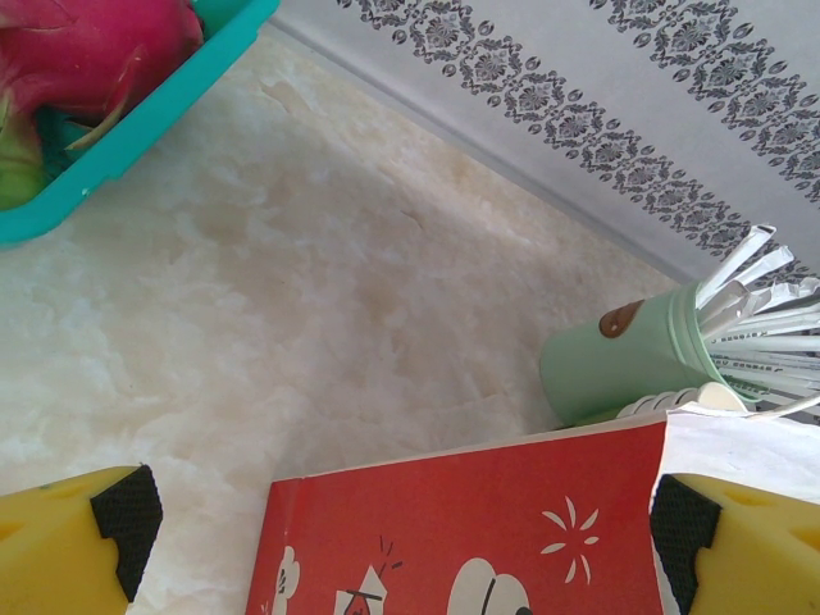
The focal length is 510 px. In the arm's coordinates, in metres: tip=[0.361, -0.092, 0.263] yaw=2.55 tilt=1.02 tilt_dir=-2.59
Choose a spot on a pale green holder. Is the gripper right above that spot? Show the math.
Pale green holder: at (622, 365)
Going straight down, the gripper lands at: (155, 525)
Error right in the image ≈ 0.320 m
Error up in the image ≈ 0.130 m
Image right, in the arm's axes = (cos(yaw), sin(yaw)) = (cos(2.55), sin(2.55)) = (-0.830, 0.558)
Image up, in the arm's axes = (-sin(yaw), cos(yaw)) = (-0.558, -0.830)
Move = error right · image right + error up · image up = 0.320 · (-0.830, 0.558) + 0.130 · (-0.558, -0.830) = (-0.338, 0.071) m
Target = tip + move = (0.361, -0.092) + (-0.338, 0.071) = (0.023, -0.021) m
Distance to move = √((-0.338)² + 0.071²) = 0.345 m
Lined up (within 0.02 m)? 0.345 ≥ 0.02, so no
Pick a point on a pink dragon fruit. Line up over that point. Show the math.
Pink dragon fruit: at (90, 45)
Going straight down, the gripper lands at: (155, 525)
Error right in the image ≈ -0.094 m
Error up in the image ≈ 0.230 m
Image right, in the arm's axes = (cos(yaw), sin(yaw)) = (cos(2.55), sin(2.55)) = (-0.830, 0.558)
Image up, in the arm's axes = (-sin(yaw), cos(yaw)) = (-0.558, -0.830)
Move = error right · image right + error up · image up = -0.094 · (-0.830, 0.558) + 0.230 · (-0.558, -0.830) = (-0.050, -0.243) m
Target = tip + move = (0.361, -0.092) + (-0.050, -0.243) = (0.311, -0.335) m
Distance to move = √((-0.050)² + (-0.243)²) = 0.248 m
Already lined up (within 0.02 m)? 0.248 ≥ 0.02, so no
